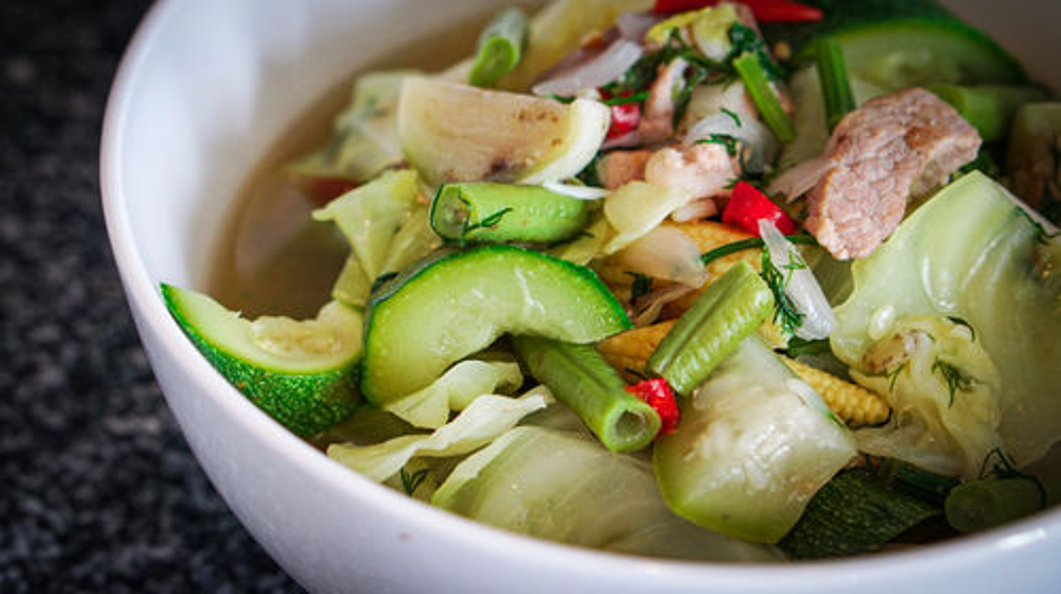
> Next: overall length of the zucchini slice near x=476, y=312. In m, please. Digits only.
0.046
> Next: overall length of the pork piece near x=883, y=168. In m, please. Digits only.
0.038
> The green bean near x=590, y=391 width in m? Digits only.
0.010
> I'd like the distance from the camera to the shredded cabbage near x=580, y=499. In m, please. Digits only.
0.314
